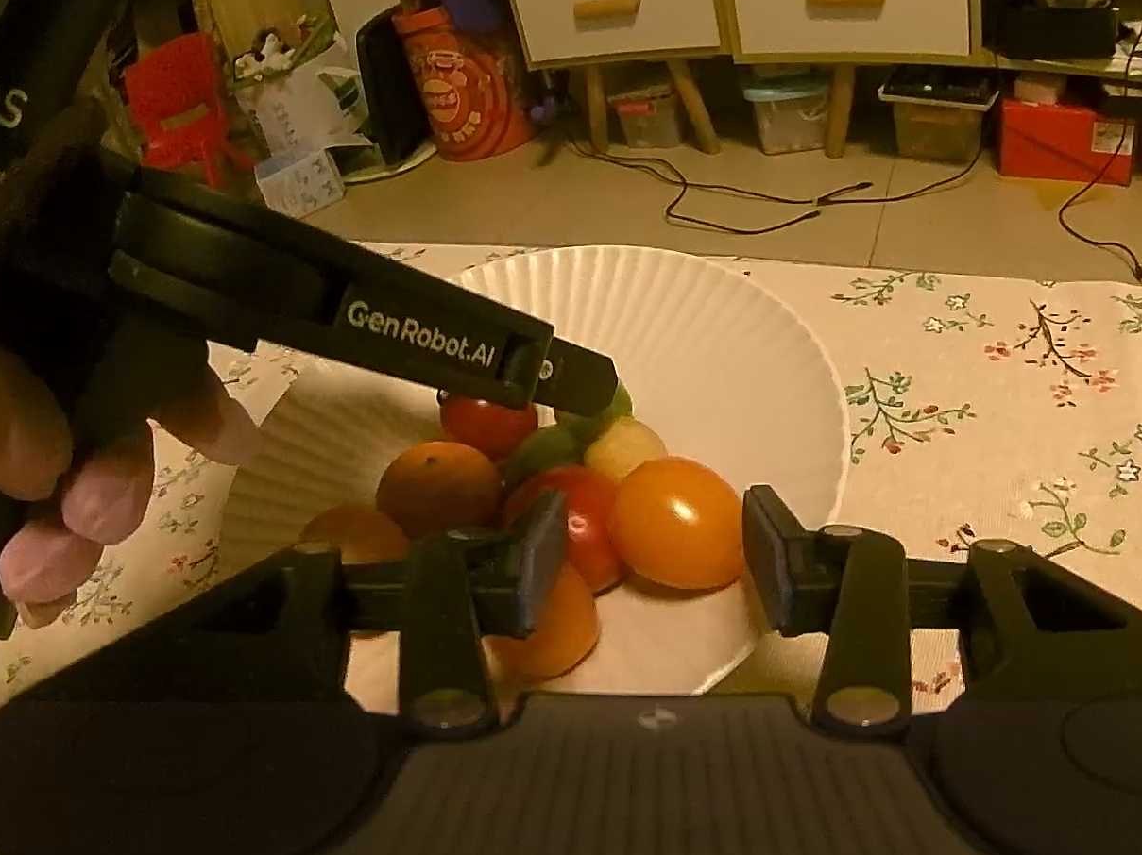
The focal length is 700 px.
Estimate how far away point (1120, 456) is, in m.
0.199
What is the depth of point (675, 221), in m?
1.066
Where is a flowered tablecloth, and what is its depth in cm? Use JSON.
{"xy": [1133, 454], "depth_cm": 19.7}
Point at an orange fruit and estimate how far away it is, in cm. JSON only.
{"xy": [676, 525], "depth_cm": 15.9}
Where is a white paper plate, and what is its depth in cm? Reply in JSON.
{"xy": [717, 322], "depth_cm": 25.3}
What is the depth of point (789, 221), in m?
1.005
